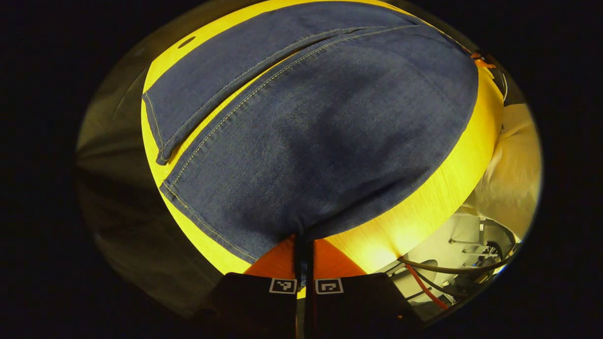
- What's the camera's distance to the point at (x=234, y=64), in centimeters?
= 11
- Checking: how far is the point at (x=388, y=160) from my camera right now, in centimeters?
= 11
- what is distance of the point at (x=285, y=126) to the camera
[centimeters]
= 11
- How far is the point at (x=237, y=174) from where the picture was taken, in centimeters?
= 12
